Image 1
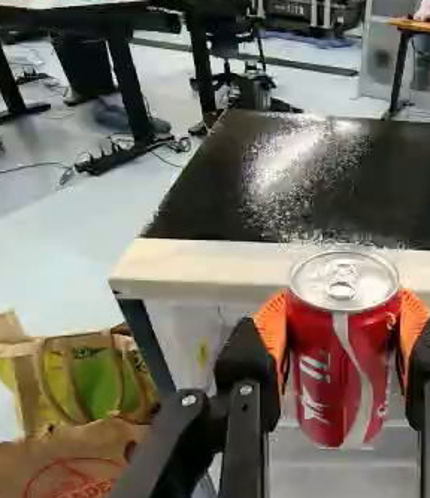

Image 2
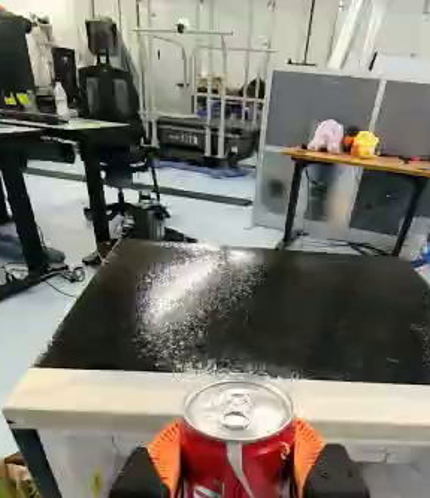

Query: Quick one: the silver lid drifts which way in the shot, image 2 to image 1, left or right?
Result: right
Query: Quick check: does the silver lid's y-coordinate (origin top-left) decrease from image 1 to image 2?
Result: no
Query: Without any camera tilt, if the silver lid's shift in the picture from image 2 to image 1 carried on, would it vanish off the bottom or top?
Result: top
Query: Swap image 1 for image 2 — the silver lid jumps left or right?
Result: left
